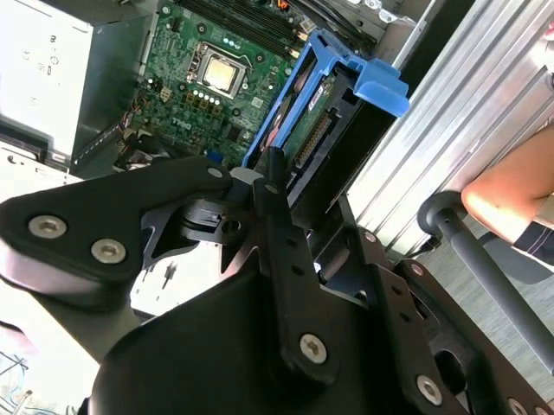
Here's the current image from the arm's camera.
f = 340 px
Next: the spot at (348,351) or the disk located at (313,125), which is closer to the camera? the spot at (348,351)
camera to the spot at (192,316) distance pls 6.8 cm
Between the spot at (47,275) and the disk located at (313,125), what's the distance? 10.1 cm
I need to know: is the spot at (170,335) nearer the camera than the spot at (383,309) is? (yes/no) yes
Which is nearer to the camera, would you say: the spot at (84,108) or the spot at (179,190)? the spot at (179,190)
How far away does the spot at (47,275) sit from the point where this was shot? 6.3 cm
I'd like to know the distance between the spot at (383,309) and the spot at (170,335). 5.2 cm
